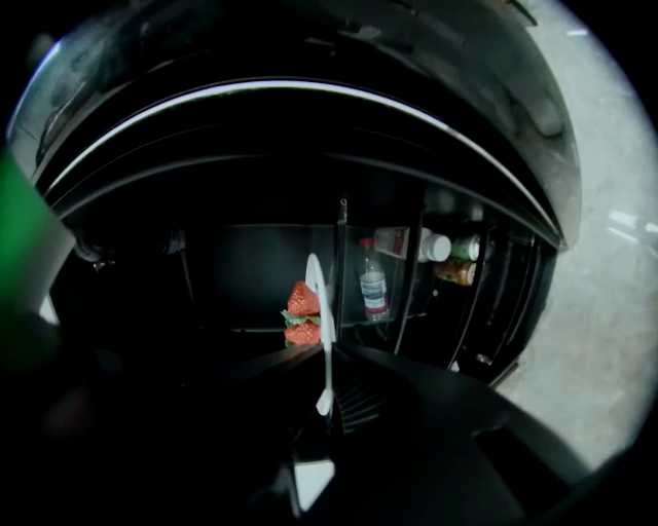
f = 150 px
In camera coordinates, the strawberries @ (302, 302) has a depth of 14.6 cm.
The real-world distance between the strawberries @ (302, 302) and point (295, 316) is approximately 1.7 cm.
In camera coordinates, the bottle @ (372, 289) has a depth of 37.6 cm.
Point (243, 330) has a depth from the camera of 36.8 cm.
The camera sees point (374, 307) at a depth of 38.7 cm.
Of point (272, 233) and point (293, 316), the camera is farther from point (272, 233).
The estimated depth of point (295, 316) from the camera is 14.7 cm.
